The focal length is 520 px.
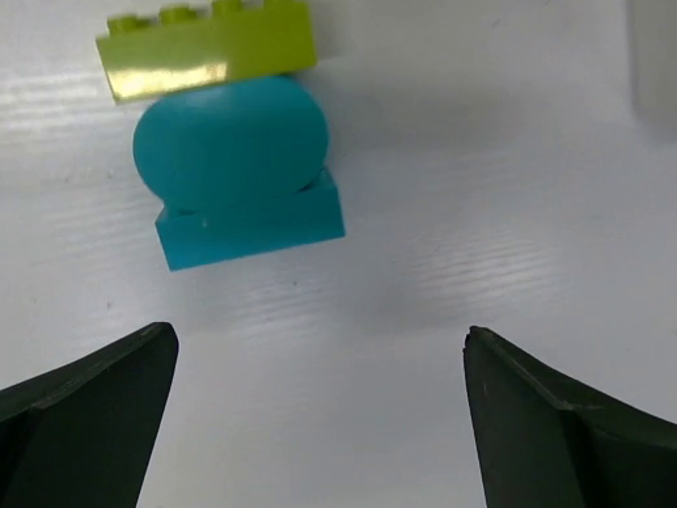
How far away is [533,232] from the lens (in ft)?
0.745

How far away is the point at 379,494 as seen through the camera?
27.4 centimetres

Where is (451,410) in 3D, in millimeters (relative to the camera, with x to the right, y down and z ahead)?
(57, 80, 258)

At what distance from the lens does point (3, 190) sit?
193 millimetres

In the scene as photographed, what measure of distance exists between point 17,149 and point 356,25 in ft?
0.433

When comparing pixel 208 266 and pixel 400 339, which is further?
pixel 400 339

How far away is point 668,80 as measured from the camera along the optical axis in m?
0.192

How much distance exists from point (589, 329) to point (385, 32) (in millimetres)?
169

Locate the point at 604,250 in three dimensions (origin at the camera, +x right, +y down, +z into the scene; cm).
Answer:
(12.1, -0.1, 23.5)

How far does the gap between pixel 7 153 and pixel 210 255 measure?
0.086 metres

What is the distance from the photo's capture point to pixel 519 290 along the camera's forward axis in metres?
0.237

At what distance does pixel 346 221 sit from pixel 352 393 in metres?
0.087

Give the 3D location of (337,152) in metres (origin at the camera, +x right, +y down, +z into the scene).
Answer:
(-0.001, -0.039, 0.203)

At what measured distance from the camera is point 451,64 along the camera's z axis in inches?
7.75

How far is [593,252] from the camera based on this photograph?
234 millimetres

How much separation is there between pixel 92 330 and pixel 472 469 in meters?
0.206

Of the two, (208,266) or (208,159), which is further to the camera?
(208,266)

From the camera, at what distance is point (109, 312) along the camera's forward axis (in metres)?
0.216

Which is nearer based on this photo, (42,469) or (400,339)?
(42,469)

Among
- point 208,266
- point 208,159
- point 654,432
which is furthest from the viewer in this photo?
point 208,266

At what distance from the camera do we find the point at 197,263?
18.0 centimetres

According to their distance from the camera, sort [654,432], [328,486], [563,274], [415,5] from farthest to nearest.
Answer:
[328,486]
[563,274]
[415,5]
[654,432]

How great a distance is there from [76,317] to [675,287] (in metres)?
0.276
